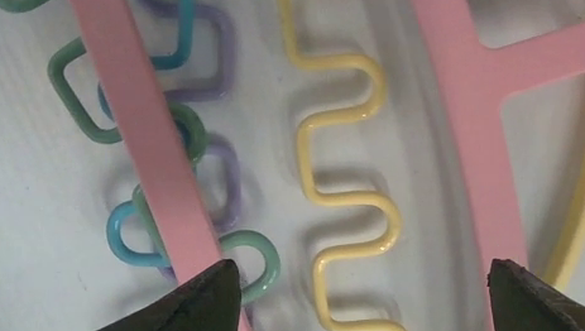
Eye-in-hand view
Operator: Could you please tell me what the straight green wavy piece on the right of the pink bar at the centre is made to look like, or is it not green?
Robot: It's yellow, not green.
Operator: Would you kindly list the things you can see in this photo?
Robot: There are pink bars, wavy rods in yellow, green, blue and purple, a pale surface, and two dark gripper fingertips.
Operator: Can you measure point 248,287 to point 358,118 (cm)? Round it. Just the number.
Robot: 7
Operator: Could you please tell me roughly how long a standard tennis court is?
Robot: A standard tennis court is about 23.77 metres (78 feet) long.
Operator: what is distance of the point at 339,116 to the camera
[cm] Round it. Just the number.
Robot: 19
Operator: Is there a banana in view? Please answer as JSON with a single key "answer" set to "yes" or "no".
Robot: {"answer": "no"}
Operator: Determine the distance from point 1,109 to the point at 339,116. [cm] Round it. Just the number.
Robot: 12
